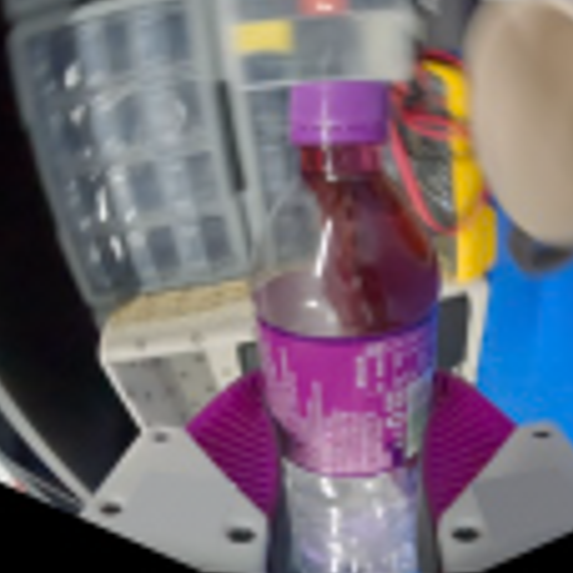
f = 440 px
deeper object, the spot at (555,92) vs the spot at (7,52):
spot at (7,52)
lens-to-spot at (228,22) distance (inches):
10.8
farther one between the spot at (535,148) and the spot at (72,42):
spot at (72,42)
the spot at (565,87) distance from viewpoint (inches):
6.4
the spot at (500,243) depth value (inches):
13.0
